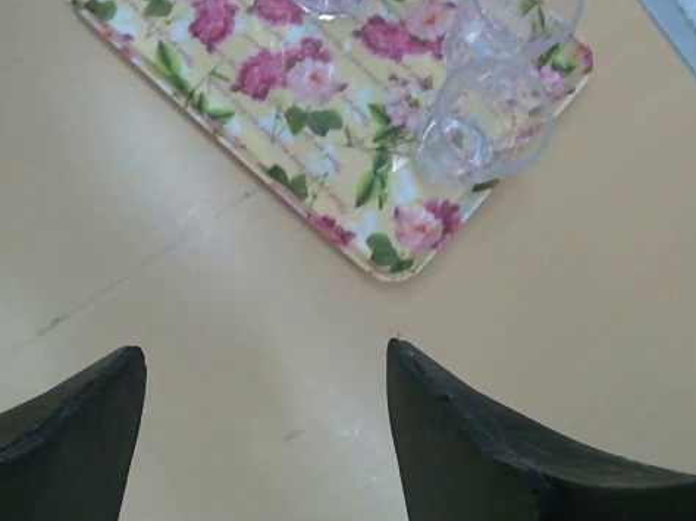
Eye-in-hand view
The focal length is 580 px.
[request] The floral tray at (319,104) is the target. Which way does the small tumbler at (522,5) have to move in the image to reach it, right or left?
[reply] Left
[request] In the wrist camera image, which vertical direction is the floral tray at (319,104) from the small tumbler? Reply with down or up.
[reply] Down
